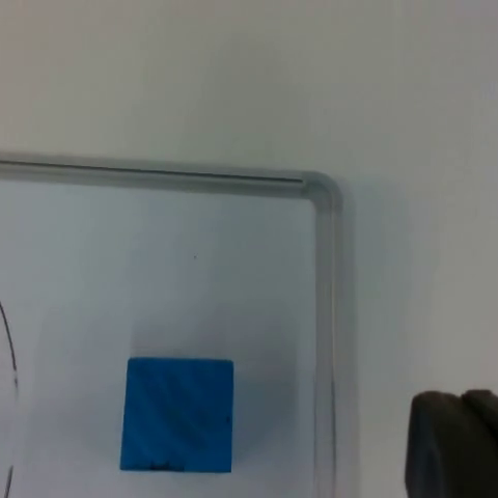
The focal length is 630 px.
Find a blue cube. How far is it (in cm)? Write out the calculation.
Pixel: (178, 399)
Edges: (175, 471), (178, 359)
Apparent size = sqrt((178 - 175)^2 + (471 - 359)^2) = 112 px
True size ≈ 4.8 cm
Distance = focal length * true size / apparent size = 630 * 4.8 / 112 = 27.0 cm
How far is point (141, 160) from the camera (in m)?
0.374
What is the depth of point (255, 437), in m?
0.326
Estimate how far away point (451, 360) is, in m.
0.346
